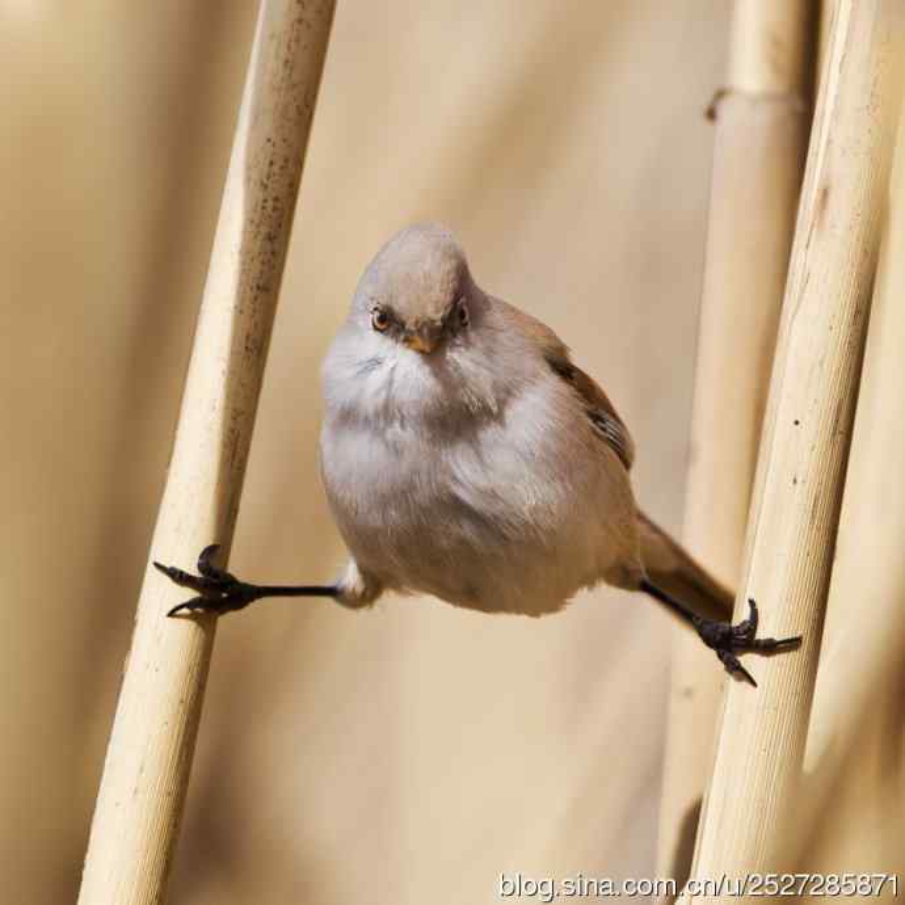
* **the small bird perched span across (cm):** 6.0
* **the small bird perched distance to camera (cm):** 35.7
